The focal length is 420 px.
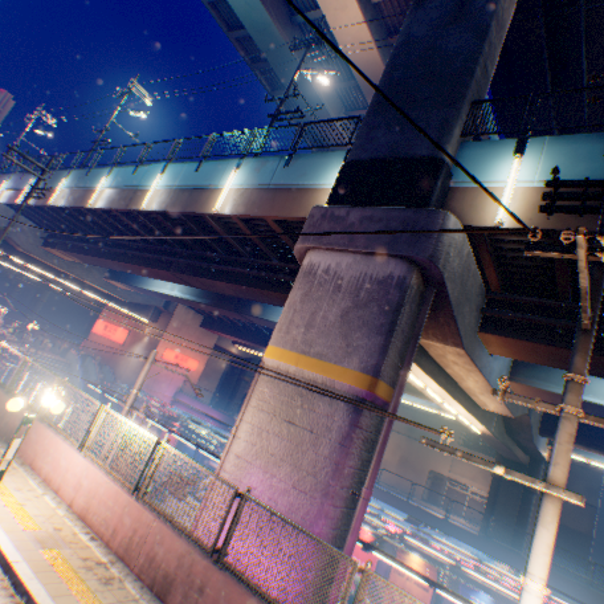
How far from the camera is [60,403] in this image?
377 inches

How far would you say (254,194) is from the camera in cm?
1506

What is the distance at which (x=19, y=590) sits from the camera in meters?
6.79

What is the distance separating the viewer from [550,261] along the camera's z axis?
10633 mm

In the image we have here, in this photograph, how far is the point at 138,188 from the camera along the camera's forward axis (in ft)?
65.7

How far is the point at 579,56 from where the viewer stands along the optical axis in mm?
19557

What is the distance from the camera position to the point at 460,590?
80.2 ft

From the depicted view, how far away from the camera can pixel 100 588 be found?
7.39m

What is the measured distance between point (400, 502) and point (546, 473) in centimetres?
2594

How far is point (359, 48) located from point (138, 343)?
109ft

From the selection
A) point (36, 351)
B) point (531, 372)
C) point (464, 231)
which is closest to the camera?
point (464, 231)

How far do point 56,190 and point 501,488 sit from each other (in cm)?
3774

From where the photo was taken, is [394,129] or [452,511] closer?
[394,129]

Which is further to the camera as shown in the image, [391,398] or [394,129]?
[394,129]

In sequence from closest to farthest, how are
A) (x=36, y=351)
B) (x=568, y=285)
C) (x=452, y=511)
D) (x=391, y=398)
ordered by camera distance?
(x=391, y=398), (x=568, y=285), (x=36, y=351), (x=452, y=511)

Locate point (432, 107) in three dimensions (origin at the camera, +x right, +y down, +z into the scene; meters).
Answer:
(3.56, -5.30, 11.27)

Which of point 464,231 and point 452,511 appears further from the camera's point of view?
point 452,511

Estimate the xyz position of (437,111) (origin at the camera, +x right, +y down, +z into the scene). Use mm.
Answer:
(3652, -5119, 11111)

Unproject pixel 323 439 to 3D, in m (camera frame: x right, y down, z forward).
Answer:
(0.47, 2.88, 9.07)

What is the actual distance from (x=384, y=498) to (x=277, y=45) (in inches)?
1168

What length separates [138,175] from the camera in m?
20.6

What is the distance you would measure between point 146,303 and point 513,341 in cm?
3439

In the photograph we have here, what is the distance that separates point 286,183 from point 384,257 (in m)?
5.76
